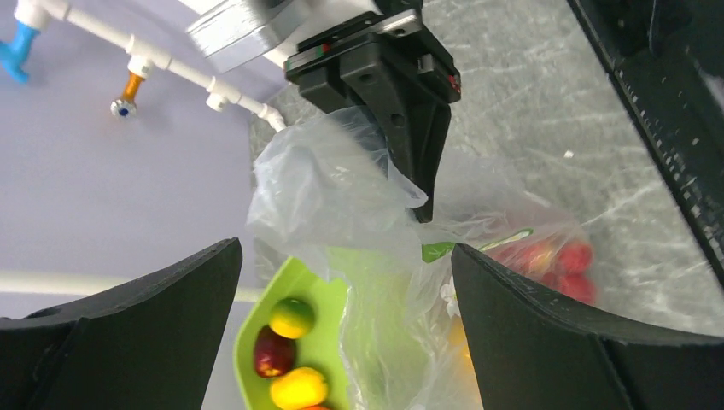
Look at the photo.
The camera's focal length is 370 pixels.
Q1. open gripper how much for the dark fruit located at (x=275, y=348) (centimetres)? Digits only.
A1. 7.2

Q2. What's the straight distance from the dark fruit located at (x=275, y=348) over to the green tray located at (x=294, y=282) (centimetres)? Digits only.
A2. 11.6

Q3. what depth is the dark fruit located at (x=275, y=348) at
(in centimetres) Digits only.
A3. 63.5

